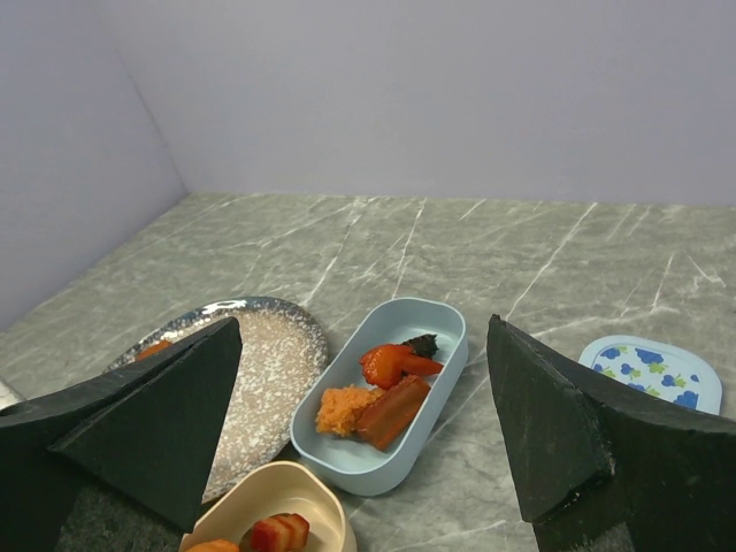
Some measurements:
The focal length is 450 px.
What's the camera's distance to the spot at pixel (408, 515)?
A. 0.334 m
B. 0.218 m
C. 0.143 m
A. 0.334 m
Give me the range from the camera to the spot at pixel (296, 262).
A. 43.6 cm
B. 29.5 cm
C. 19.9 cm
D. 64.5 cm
D. 64.5 cm
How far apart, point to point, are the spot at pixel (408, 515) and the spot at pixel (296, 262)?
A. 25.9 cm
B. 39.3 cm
B. 39.3 cm
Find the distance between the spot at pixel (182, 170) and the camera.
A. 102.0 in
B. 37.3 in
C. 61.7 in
B. 37.3 in
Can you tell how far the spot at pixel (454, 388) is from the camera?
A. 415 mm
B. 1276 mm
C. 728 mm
A. 415 mm
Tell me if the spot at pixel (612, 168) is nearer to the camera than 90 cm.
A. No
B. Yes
B. Yes
